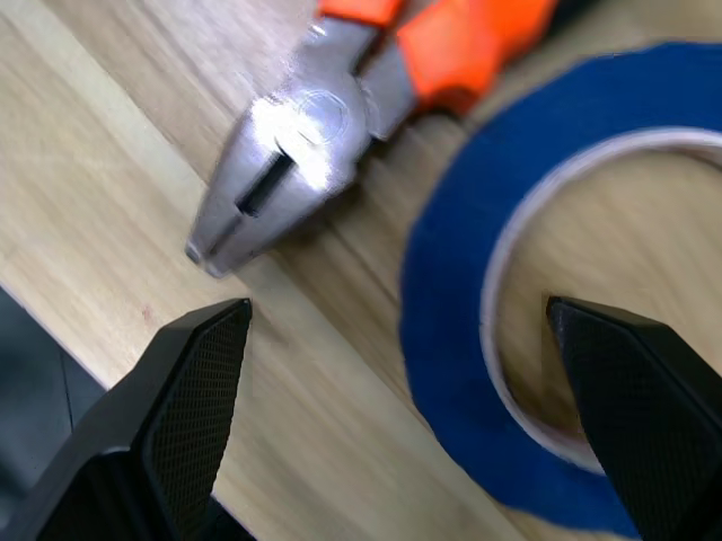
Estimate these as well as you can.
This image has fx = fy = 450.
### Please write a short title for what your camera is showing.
Gripper fingers over a wooden surface with pliers and blue tape.

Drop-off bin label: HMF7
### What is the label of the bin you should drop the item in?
HMF7

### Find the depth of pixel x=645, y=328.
7.5 centimeters

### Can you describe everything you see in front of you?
A pair of metal pliers with orange handles lies on a light wooden surface, next to a roll of blue tape. My two black gripper fingers reach in from the bottom of the view, and one of them is over the roll. A dark area shows past the edge of the wood at the lower left.

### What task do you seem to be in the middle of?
I seem to be reaching down with an open gripper to pick up an item from a wooden surface, most likely the blue roll.

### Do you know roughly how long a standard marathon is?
A standard marathon is about 42.2 kilometres, or 26.2 miles, long.

